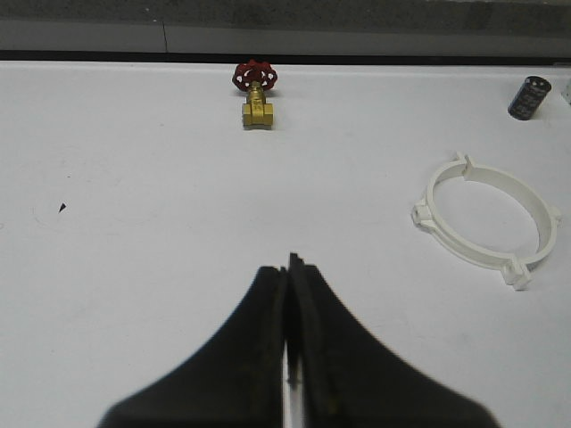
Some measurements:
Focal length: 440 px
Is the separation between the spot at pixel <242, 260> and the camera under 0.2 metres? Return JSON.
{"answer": false}
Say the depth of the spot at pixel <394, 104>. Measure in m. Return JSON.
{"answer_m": 0.547}
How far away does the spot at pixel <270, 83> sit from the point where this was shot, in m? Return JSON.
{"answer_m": 0.523}
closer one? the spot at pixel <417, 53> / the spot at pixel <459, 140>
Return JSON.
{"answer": "spot at pixel <459, 140>"}
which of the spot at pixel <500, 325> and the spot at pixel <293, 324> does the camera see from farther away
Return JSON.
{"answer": "spot at pixel <500, 325>"}
